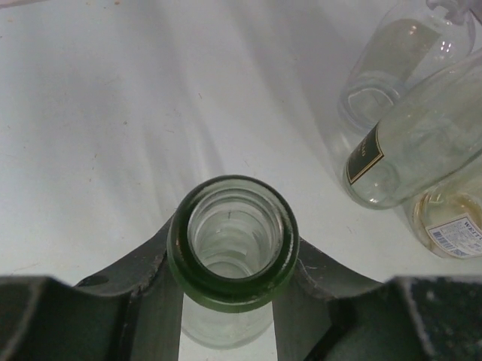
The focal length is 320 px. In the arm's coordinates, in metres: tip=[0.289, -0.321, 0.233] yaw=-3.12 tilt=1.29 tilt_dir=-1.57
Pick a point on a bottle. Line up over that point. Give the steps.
Bottle: pixel (443, 124)
Spot straight below the gripper: (219, 277)
Gap right in the image ≈ 0.171 m
Gap up in the image ≈ 0.097 m
Image right, in the arm's axes = (cos(yaw), sin(yaw)) = (cos(-3.12), sin(-3.12)) = (-1.000, -0.022)
Image up, in the arm's axes = (-sin(yaw), cos(yaw)) = (0.022, -1.000)
Move = gap right · image right + gap up · image up = 0.171 · (-1.000, -0.022) + 0.097 · (0.022, -1.000) = (-0.169, -0.101) m
Goal = tip + move = (0.289, -0.321) + (-0.169, -0.101) = (0.120, -0.422) m
Length of the move = √((-0.169)² + (-0.101)²) = 0.197 m
Lined up already (within 0.02 m)? 0.197 ≥ 0.02, so no
